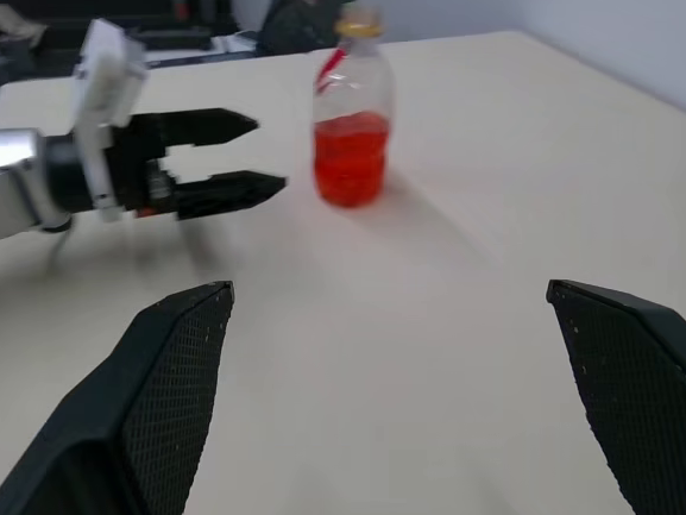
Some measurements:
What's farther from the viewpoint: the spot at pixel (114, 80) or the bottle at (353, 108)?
The farther one is the bottle at (353, 108).
